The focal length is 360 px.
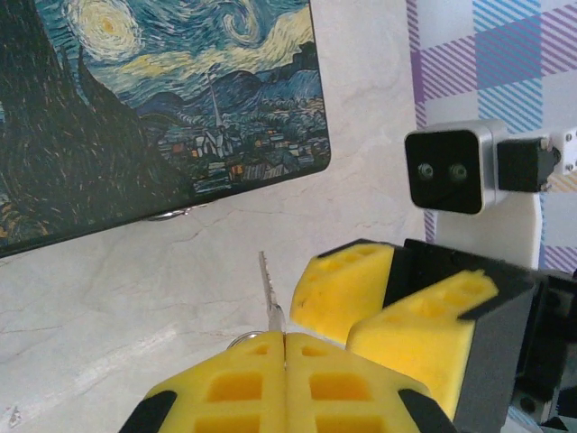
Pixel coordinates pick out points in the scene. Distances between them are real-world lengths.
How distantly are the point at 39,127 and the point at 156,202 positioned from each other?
5.8 cm

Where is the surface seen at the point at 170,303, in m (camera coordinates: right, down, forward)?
(-0.089, 0.068, 0.278)

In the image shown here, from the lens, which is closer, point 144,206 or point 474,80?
point 144,206

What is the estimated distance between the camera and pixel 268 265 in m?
0.351

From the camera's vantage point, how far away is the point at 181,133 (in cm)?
18.7

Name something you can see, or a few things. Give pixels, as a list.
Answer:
- key (270, 292)

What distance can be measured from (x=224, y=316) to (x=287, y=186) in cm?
14.4

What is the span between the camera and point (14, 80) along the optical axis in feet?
0.444

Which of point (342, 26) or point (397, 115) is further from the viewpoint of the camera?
point (397, 115)

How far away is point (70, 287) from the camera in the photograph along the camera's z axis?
22.7cm

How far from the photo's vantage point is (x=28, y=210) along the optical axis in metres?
0.139

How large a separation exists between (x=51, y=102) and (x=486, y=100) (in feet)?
2.072

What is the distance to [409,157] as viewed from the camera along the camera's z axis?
18.3cm

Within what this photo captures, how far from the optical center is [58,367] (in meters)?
0.222

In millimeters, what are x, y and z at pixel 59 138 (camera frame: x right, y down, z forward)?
(-93, -33, 147)

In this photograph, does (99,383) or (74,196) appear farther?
(99,383)

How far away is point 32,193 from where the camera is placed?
14.0 cm

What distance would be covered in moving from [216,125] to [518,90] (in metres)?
0.554
